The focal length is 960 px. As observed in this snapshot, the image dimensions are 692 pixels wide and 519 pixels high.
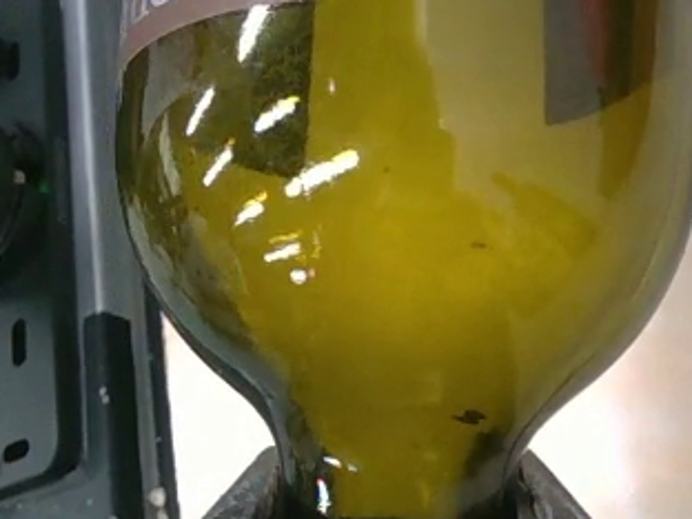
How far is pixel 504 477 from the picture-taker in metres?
0.114

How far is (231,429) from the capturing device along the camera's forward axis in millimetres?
269

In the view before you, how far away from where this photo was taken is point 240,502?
116 millimetres

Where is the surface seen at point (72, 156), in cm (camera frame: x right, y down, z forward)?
(-9.2, -3.4, 34.0)

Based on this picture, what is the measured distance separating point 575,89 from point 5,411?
0.246 metres

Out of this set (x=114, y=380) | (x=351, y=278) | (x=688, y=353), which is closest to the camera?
(x=351, y=278)

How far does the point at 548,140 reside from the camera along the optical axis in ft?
0.336

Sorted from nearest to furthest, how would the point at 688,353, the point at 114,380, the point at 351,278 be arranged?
the point at 351,278, the point at 688,353, the point at 114,380

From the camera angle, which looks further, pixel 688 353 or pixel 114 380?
pixel 114 380

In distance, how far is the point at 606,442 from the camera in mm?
212

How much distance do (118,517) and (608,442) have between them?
5.70 inches

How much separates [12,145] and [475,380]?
0.863ft

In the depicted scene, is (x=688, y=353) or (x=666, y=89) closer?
(x=666, y=89)

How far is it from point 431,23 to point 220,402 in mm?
189

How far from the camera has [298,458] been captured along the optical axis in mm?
114

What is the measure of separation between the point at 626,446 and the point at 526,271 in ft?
0.400

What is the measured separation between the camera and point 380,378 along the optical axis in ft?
0.346

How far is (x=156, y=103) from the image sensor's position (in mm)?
114

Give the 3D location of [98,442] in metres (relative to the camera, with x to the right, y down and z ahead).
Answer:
(-0.073, 0.055, 0.289)

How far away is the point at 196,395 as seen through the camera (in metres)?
0.279

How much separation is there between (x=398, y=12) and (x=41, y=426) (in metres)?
0.227

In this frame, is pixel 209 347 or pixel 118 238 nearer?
pixel 209 347

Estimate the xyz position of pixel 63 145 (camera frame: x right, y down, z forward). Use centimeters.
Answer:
(-9.5, -3.8, 34.1)
